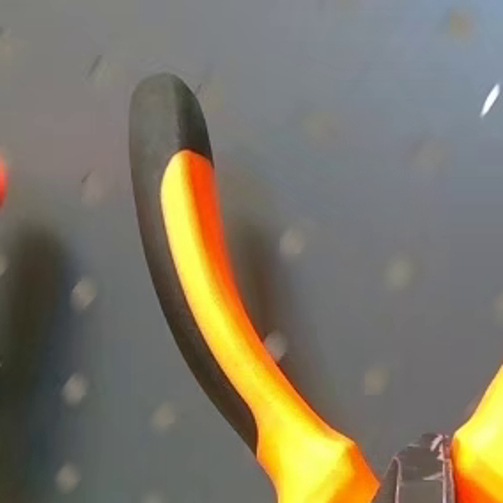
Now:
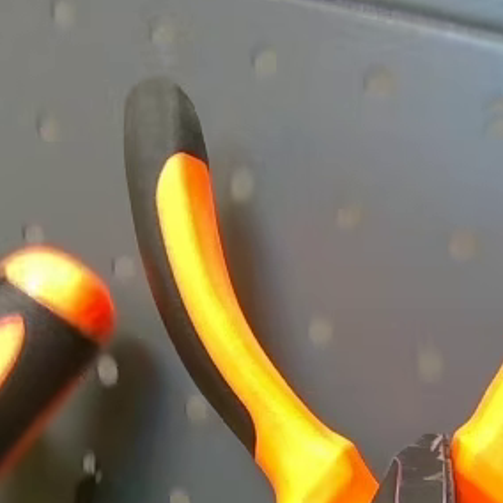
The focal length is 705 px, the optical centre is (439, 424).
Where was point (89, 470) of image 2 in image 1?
out of view
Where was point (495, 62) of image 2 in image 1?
out of view
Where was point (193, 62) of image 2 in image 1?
out of view
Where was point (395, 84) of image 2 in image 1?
out of view
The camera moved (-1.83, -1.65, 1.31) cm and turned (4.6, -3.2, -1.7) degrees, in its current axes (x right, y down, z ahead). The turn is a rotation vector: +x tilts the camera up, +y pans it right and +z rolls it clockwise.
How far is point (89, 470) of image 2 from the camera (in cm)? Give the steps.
Match in image 1: out of view, so can't triangulate
Depth ~ 17.7 cm
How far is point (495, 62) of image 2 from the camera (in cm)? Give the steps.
Match in image 1: out of view, so can't triangulate
Depth ~ 13.6 cm
